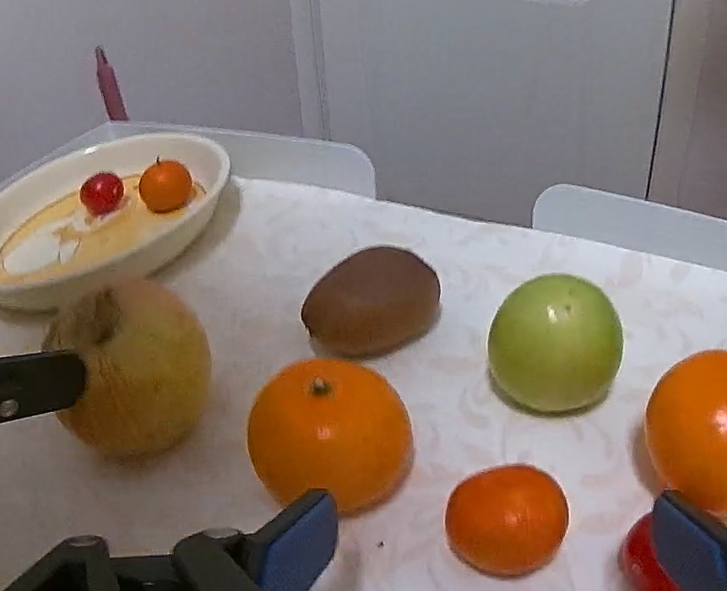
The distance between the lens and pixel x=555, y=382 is 22.5 centimeters.
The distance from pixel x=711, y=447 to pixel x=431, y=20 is 120.3 centimeters.
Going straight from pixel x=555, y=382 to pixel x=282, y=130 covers 132.6 centimeters.
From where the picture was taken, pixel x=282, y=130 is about 145.3 centimeters away.
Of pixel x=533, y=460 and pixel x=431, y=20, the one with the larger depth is pixel x=431, y=20.
